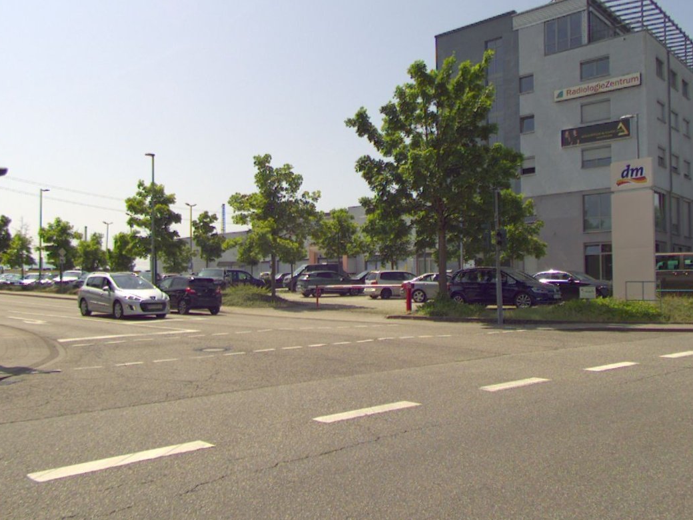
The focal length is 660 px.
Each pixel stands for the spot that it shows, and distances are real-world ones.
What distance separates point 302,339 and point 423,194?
10.5 meters

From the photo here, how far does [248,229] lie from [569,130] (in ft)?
85.3

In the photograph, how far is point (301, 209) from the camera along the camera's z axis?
30.6 metres

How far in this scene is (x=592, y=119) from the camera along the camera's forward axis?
45.6 meters

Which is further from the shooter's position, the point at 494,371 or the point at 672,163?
the point at 672,163

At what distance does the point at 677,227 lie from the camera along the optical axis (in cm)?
4682

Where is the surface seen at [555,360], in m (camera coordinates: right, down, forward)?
(3.56, 1.67, 11.70)

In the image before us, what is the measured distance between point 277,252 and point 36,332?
13.7 m

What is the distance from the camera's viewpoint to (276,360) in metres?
11.0

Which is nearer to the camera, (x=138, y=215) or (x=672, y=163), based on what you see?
(x=138, y=215)

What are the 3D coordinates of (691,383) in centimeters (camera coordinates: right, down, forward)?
(464, 161, 935)

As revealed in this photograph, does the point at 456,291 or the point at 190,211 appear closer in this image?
the point at 456,291

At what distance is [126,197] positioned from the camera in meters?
36.4

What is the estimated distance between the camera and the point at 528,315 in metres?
21.3

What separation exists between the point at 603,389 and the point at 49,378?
738 centimetres

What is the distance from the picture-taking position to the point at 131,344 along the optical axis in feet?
44.8

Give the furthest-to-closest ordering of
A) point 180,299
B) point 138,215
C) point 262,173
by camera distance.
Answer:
point 138,215
point 262,173
point 180,299

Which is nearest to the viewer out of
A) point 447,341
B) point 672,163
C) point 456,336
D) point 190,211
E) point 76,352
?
point 76,352

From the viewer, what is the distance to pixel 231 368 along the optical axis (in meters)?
10.0

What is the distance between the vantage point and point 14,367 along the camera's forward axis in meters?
9.96

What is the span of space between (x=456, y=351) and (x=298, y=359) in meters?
3.26

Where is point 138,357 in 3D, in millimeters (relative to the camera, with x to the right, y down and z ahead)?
(-3655, 1644, 11303)

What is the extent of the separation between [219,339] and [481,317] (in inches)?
396
